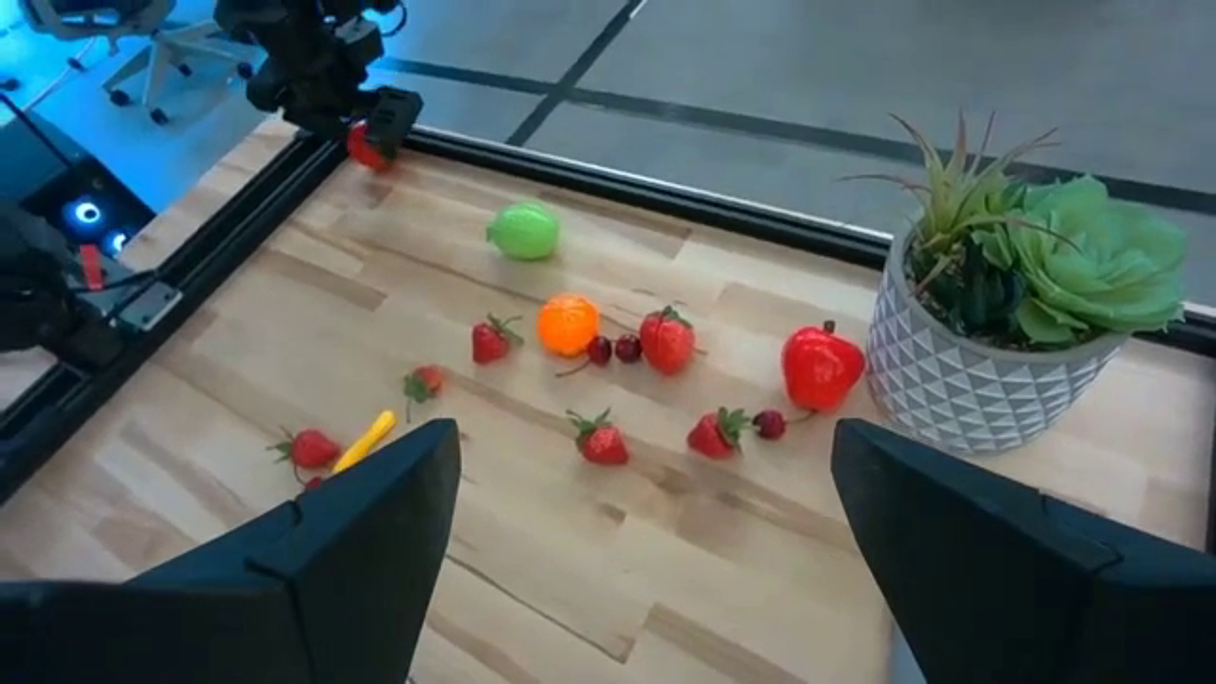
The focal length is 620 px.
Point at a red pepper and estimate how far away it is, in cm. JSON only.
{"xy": [821, 367], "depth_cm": 43.1}
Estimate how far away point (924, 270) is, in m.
0.359
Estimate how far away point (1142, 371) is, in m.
0.430
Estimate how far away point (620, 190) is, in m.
0.619
